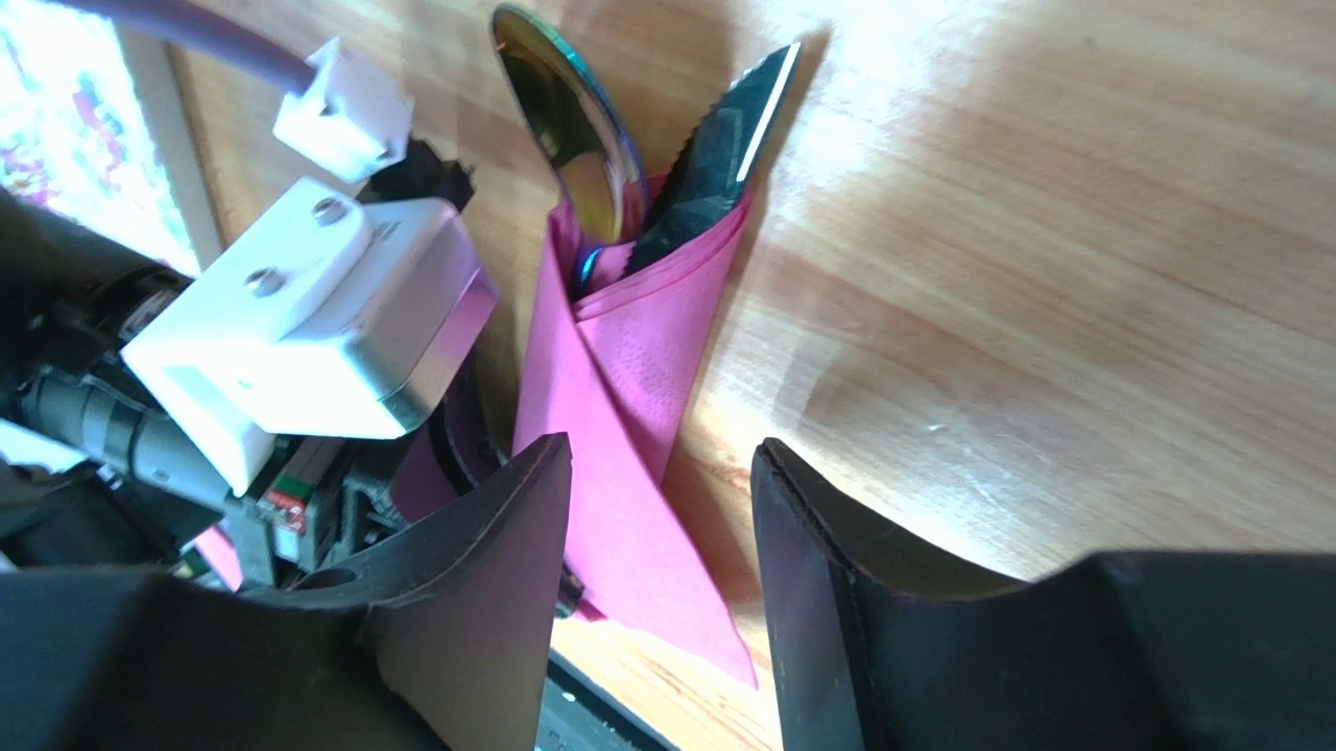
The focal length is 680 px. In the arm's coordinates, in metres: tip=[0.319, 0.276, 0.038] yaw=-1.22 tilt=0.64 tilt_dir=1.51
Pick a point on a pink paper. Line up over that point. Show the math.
Pink paper: at (619, 342)
Going straight down, the gripper lands at: (712, 394)
Offset right in the picture: about -0.018 m
Offset up in the picture: about 0.015 m
Picture right, in the arm's axes = (cos(yaw), sin(yaw)) = (cos(-1.22), sin(-1.22)) = (0.344, -0.939)
Picture up, in the arm's axes = (-sin(yaw), cos(yaw)) = (0.939, 0.344)
Move = offset right * picture right + offset up * picture up = -0.018 * (0.344, -0.939) + 0.015 * (0.939, 0.344) = (0.008, 0.022) m
Goal = tip + move = (0.319, 0.276) + (0.008, 0.022) = (0.327, 0.298) m
Distance to move = sqrt(0.008^2 + 0.022^2) = 0.023 m
Already lined up (within 0.02 m)? 0.023 >= 0.02, so no
